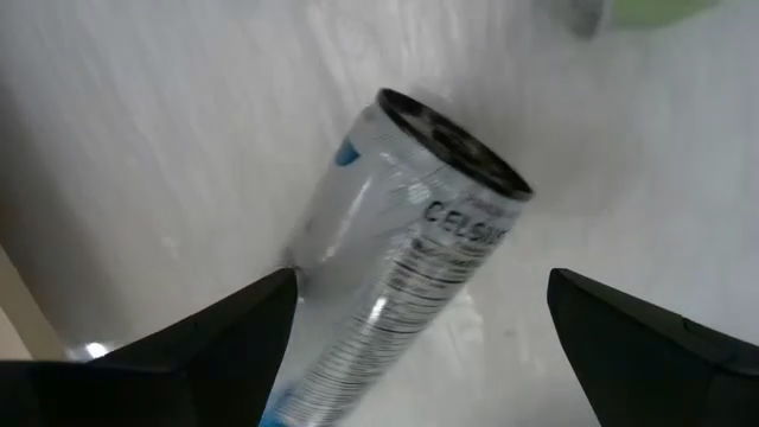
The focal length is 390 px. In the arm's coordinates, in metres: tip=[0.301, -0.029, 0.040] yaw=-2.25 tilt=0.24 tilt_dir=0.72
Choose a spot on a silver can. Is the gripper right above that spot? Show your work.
Silver can: at (403, 239)
Spot straight below the gripper: (418, 284)
Gap right in the image ~ -0.002 m
Gap up in the image ~ 0.018 m
Image right, in the arm's axes = (cos(yaw), sin(yaw)) = (cos(-2.25), sin(-2.25)) = (-0.628, -0.778)
Image up, in the arm's axes = (-sin(yaw), cos(yaw)) = (0.778, -0.628)
Move = gap right * image right + gap up * image up = -0.002 * (-0.628, -0.778) + 0.018 * (0.778, -0.628) = (0.015, -0.010) m
Target = tip + move = (0.301, -0.029) + (0.015, -0.010) = (0.316, -0.039) m
Distance to move = sqrt(0.015**2 + (-0.010)**2) = 0.018 m
Lined up (within 0.02 m)? 0.018 < 0.02, so yes
